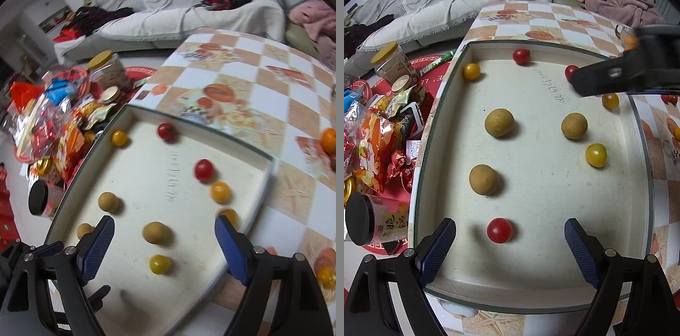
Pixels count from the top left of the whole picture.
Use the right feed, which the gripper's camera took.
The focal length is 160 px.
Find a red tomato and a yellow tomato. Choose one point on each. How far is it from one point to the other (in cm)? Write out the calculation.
Red tomato: pixel (499, 230), depth: about 11.6 cm
Yellow tomato: pixel (472, 71), depth: about 15.9 cm
Offset across the image: about 17.1 cm
Depth offset = 15.9 - 11.6 = 4.3 cm
Distance = sqrt(offset across the image^2 + depth offset^2) = sqrt(17.1^2 + 4.3^2) = 17.6 cm
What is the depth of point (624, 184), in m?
0.140
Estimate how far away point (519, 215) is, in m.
0.136
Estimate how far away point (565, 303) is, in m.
0.097
